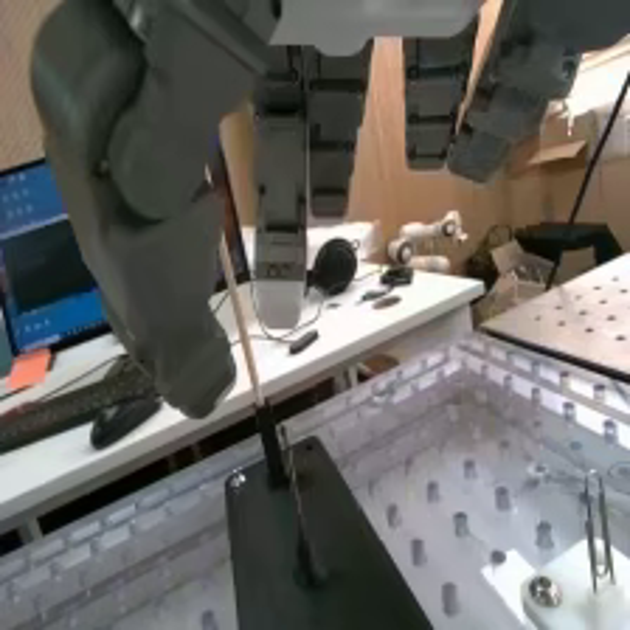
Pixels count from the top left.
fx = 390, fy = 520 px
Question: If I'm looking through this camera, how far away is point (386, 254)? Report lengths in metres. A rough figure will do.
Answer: I'd estimate 2.74 metres.

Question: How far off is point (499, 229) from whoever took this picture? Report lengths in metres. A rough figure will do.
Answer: Looks like 3.05 metres.

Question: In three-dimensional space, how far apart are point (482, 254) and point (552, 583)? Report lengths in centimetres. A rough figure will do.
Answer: I'd say 308 centimetres.

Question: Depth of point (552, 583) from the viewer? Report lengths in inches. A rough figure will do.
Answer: Roughly 6 inches.

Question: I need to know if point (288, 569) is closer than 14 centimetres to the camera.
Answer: no

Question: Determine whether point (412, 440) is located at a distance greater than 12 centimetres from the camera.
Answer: yes

